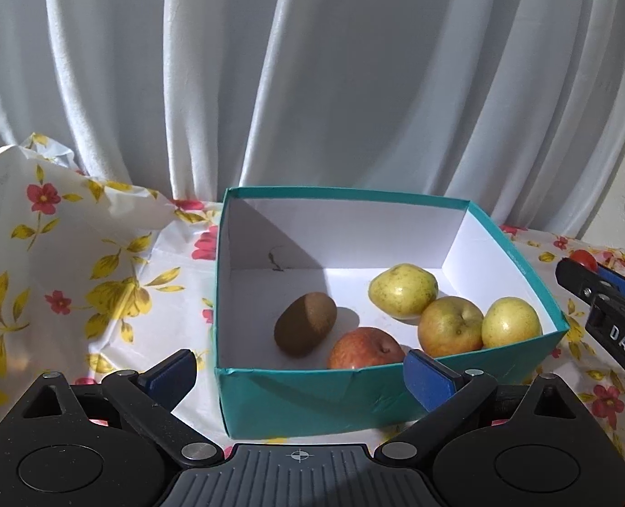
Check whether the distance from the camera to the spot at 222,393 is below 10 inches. Yes.
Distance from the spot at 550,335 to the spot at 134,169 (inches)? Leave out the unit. 21.6
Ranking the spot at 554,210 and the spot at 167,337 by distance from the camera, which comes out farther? spot at 554,210
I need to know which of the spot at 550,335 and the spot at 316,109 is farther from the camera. spot at 316,109
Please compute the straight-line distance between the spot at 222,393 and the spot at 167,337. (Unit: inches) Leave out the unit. 5.8
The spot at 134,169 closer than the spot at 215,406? No.
